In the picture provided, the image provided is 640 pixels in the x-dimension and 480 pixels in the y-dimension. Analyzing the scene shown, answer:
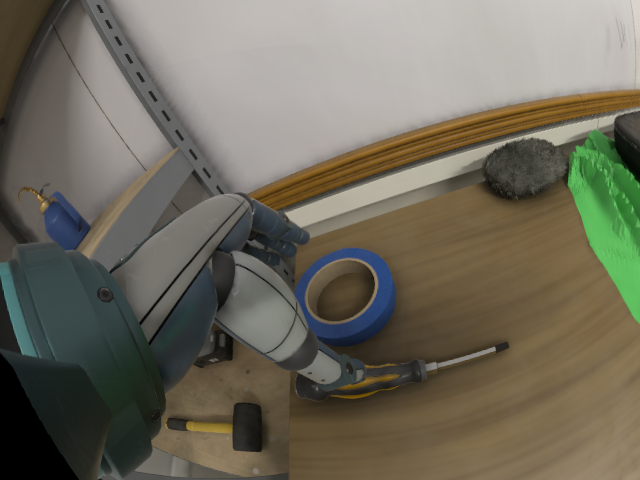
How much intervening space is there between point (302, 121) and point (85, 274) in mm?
366

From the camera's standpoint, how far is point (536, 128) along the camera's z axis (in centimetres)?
32.2

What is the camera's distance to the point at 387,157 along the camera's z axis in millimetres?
376

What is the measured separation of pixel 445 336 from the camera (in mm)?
200

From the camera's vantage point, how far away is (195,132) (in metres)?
0.35

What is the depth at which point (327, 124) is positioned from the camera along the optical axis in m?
0.35

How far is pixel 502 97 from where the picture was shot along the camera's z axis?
0.978 ft

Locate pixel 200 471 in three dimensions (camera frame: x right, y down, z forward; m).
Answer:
(-0.578, 1.119, 0.731)

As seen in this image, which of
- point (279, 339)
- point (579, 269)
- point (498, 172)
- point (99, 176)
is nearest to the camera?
point (279, 339)

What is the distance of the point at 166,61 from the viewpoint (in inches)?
10.17

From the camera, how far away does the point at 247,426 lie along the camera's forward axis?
1.163 feet

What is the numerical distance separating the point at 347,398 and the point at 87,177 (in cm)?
64.4

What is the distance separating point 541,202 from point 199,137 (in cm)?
52.1

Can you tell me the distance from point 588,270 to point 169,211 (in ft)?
2.24

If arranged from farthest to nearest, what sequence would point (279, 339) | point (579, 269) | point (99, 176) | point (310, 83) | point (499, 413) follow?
point (99, 176) → point (310, 83) → point (579, 269) → point (499, 413) → point (279, 339)

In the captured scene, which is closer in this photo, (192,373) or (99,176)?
(99,176)

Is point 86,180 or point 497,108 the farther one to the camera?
point 86,180

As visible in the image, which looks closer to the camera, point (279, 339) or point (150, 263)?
point (150, 263)

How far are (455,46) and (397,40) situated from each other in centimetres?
9.4

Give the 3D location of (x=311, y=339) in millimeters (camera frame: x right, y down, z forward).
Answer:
(-4, 42, 101)

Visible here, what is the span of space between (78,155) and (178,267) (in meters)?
0.58

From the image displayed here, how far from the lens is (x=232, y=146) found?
0.37m

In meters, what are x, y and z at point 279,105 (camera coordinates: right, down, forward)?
(-0.060, -0.200, 0.331)
